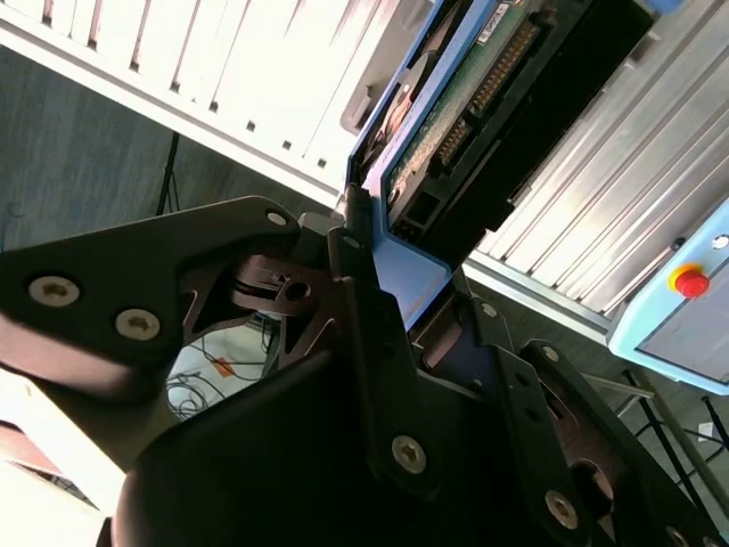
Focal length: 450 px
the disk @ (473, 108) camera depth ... 12 cm
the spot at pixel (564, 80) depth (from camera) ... 11 cm
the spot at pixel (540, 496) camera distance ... 7 cm
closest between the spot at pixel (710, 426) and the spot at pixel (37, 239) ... the spot at pixel (37, 239)
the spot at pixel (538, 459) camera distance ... 8 cm
